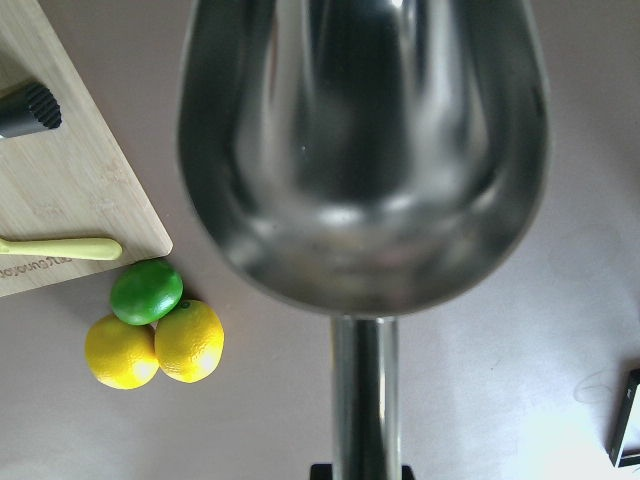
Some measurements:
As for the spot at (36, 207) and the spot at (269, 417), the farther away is the spot at (269, 417).
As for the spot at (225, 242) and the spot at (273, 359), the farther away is the spot at (273, 359).
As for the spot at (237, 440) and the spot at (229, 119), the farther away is the spot at (237, 440).
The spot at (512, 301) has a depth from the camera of 489 mm.
